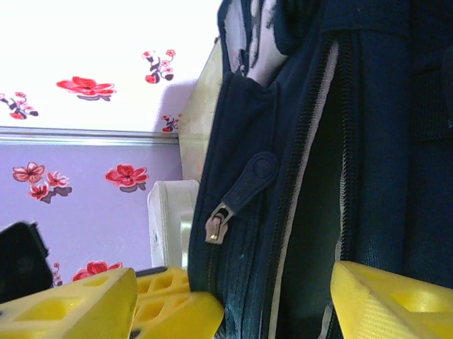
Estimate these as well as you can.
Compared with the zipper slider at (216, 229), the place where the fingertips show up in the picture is lower.
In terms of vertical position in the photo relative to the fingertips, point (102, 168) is further up.
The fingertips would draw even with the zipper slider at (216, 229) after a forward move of 3.2 cm.
